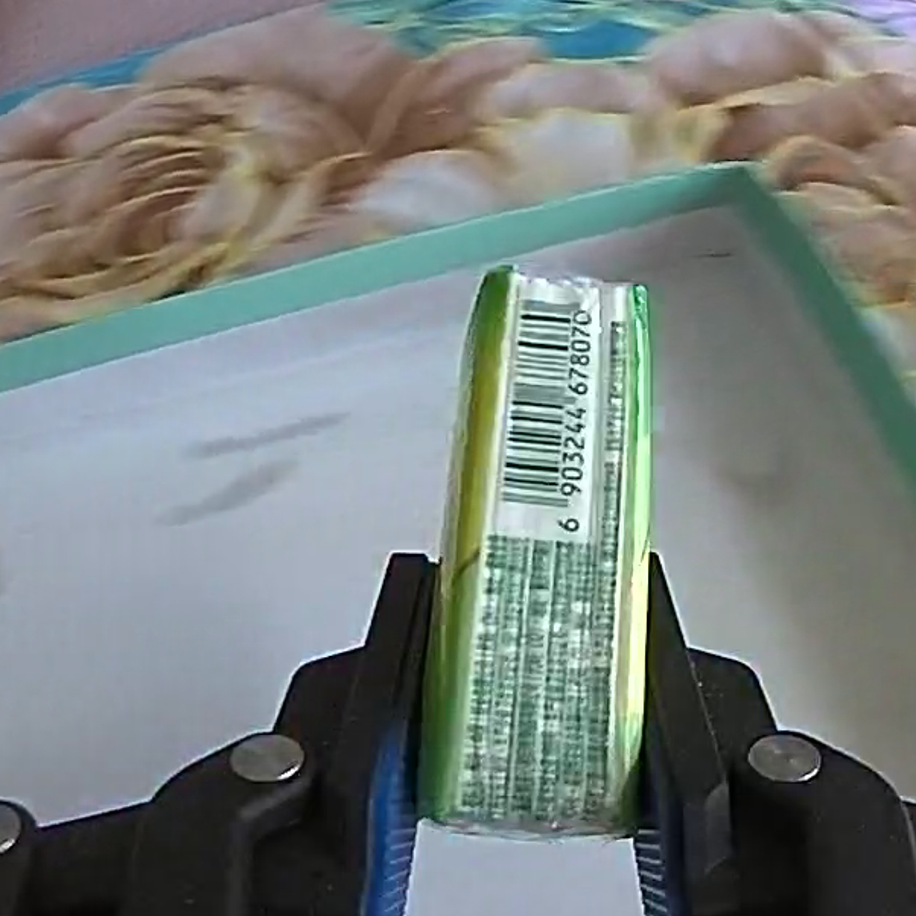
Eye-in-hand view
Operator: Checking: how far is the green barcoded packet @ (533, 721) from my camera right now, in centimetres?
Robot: Around 8.4 cm.
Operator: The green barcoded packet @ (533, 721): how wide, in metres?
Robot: Just about 0.021 m.
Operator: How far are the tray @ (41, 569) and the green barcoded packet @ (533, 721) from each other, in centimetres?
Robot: Somewhere around 15.9 cm.
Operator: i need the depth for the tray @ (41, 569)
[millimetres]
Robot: Roughly 195 mm from the viewpoint.
